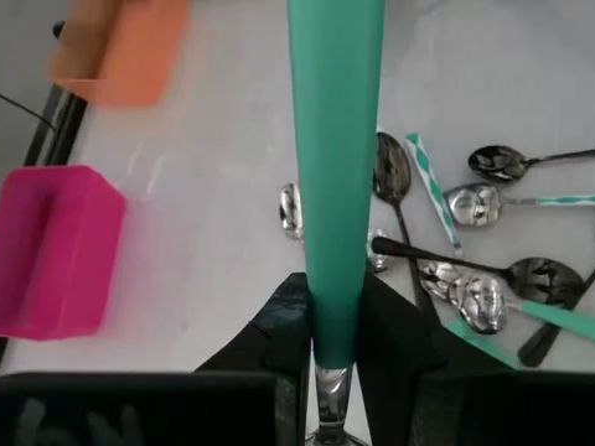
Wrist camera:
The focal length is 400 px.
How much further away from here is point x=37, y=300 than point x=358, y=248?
About 0.381 m.
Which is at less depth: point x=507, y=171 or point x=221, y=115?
Point x=507, y=171.
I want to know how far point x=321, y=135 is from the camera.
About 0.073 m.
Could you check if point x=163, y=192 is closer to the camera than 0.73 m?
Yes.
